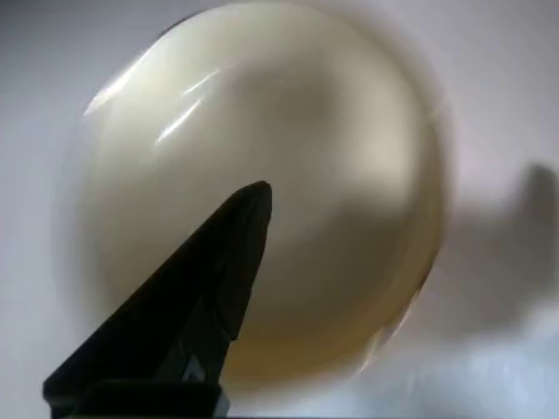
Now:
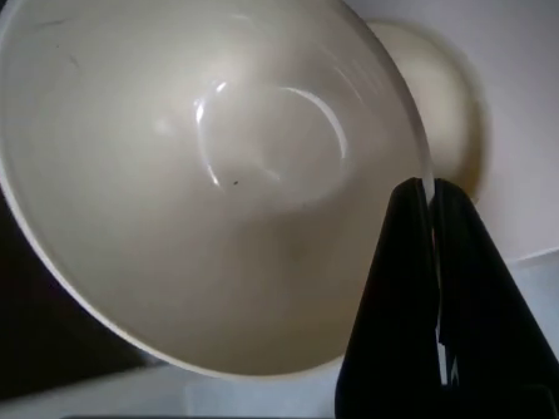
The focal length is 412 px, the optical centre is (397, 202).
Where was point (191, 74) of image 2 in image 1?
out of view
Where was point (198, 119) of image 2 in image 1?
out of view
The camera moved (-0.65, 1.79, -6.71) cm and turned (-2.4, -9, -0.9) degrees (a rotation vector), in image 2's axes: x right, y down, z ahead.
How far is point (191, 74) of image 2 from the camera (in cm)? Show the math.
Same point in image 1: out of view, so can't triangulate
Estimated depth ~ 17.2 cm
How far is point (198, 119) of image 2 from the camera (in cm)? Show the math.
Same point in image 1: out of view, so can't triangulate
Estimated depth ~ 18.3 cm
